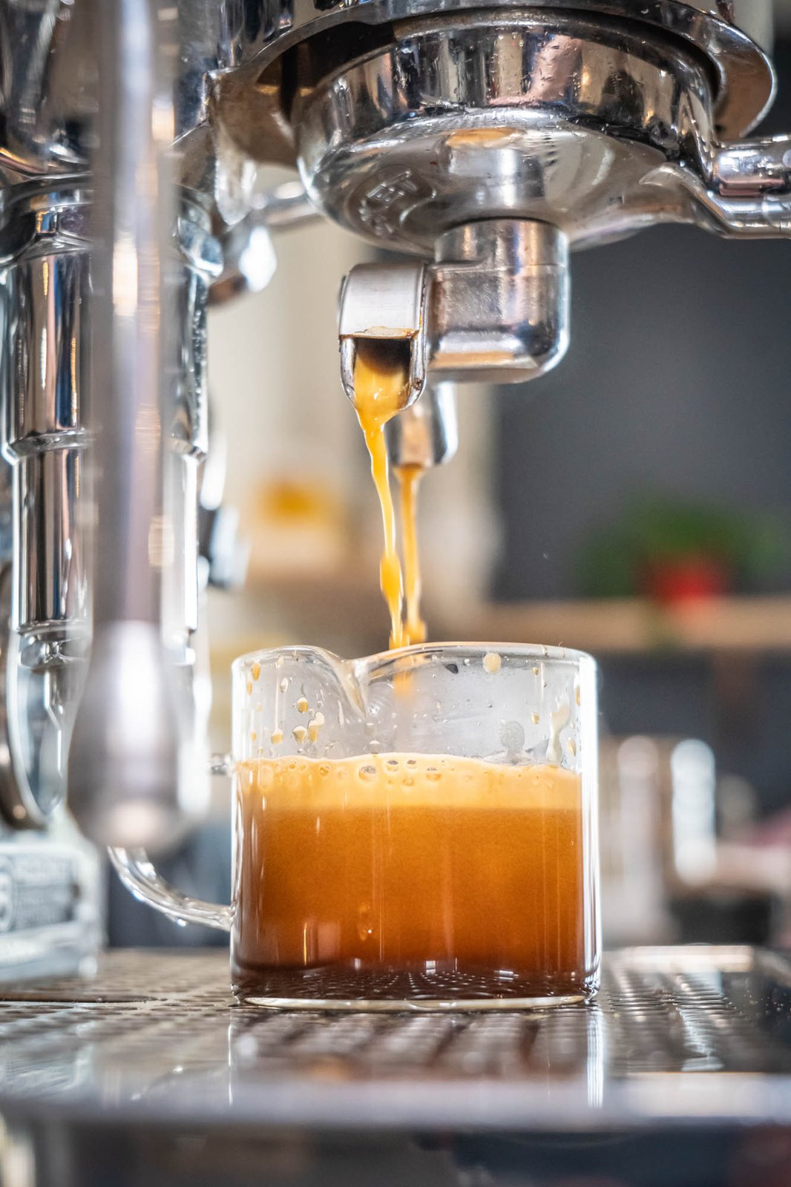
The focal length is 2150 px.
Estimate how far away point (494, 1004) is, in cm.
34.5
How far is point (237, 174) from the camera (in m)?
0.377
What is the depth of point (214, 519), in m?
0.417
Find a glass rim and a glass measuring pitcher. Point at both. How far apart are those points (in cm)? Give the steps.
Glass rim: pixel (427, 648), depth: about 35.0 cm
Glass measuring pitcher: pixel (407, 829), depth: about 34.9 cm
Difference in the image plane: about 2.9 cm
Depth difference = 35.0 - 34.9 = 0.1 cm
Straight-line distance = sqrt(difference in the image plane^2 + depth difference^2) = sqrt(2.9^2 + 0.1^2) = 2.9 cm
